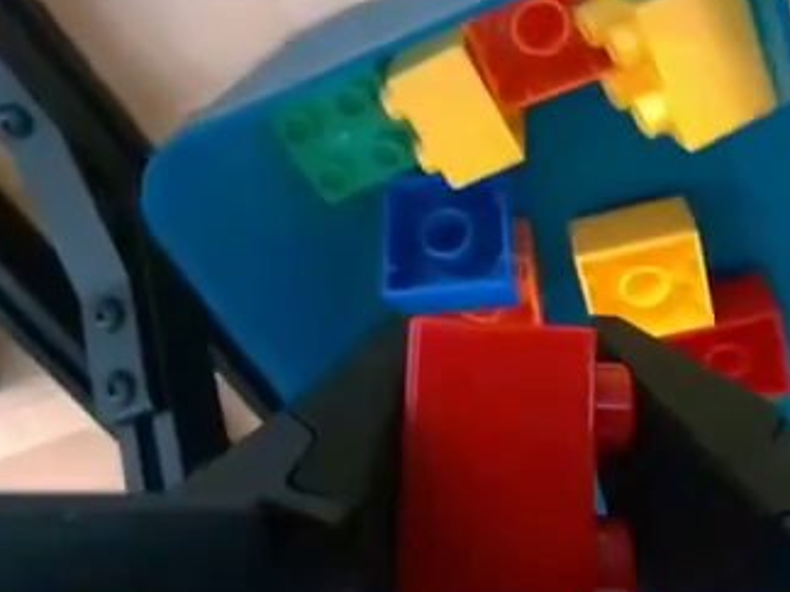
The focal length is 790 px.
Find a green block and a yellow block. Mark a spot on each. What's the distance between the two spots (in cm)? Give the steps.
Green block: pixel (345, 142), depth ≈ 19.6 cm
Yellow block: pixel (632, 242), depth ≈ 20.4 cm
Difference in the image plane ≈ 7.8 cm
Depth difference = 20.4 - 19.6 = 0.8 cm
Total distance = sqrt(difference in the image plane^2 + depth difference^2) = sqrt(7.8^2 + 0.8^2) = 7.8 cm
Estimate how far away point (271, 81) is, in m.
0.160
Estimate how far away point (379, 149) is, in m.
0.196
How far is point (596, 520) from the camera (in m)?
0.086
